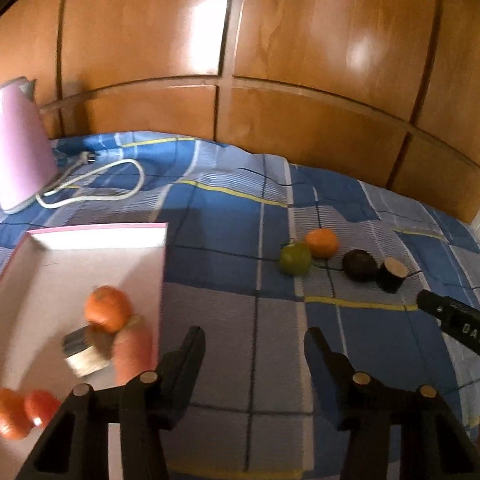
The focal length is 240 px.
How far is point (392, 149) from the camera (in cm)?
38.9
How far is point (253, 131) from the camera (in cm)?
39.1
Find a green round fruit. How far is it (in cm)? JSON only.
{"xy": [295, 256], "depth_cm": 22.6}
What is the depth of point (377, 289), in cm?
24.1
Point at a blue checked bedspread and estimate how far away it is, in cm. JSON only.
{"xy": [252, 431], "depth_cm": 13.0}
